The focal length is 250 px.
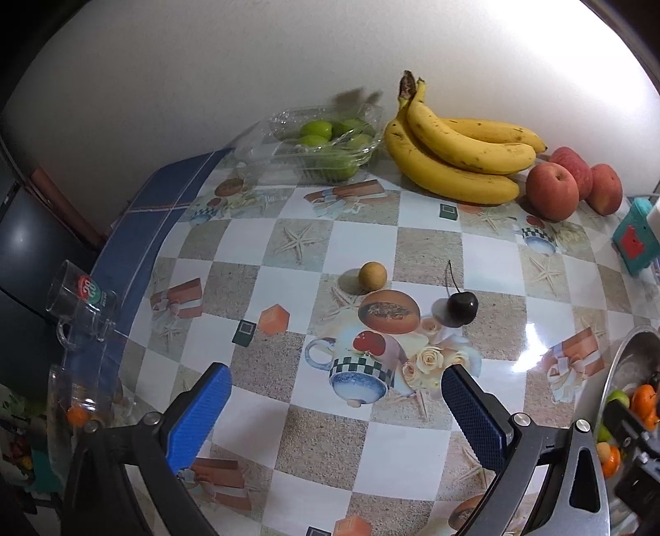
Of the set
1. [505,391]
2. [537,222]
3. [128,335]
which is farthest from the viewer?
[128,335]

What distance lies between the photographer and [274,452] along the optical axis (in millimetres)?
176

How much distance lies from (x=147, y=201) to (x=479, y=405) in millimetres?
599

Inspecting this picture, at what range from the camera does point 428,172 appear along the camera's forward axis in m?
0.24

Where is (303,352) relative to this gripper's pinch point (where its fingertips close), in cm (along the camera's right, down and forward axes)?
(-2.6, 1.9, 8.1)

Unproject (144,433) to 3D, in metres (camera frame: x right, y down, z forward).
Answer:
(-0.060, 0.045, 0.053)

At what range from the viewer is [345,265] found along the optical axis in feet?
0.79

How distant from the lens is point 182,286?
10.60 inches

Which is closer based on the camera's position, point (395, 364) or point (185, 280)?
point (395, 364)

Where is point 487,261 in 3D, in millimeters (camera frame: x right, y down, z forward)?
(150, -28, 214)

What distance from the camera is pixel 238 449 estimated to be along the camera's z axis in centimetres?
18.1

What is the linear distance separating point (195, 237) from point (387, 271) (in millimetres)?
248

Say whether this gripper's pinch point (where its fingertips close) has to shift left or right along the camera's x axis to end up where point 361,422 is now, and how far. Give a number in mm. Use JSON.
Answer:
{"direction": "right", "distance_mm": 22}

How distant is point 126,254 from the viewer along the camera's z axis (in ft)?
1.11

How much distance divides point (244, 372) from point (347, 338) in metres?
0.10

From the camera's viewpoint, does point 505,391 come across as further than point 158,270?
No

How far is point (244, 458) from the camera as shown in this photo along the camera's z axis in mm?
176

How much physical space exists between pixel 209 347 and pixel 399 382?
0.18 m

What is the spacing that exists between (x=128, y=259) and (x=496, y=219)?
1.795 ft

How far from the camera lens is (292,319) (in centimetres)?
22.8

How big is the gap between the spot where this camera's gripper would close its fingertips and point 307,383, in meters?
0.09

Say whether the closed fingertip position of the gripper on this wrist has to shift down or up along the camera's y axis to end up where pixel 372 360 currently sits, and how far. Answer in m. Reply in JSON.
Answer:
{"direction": "down", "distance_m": 0.022}

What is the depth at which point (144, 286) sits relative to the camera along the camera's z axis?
0.29 meters

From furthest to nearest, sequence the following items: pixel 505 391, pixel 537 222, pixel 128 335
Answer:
pixel 128 335
pixel 537 222
pixel 505 391

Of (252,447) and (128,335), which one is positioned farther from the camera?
(128,335)

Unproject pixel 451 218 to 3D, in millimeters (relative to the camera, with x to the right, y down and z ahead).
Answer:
(126, -77, 242)
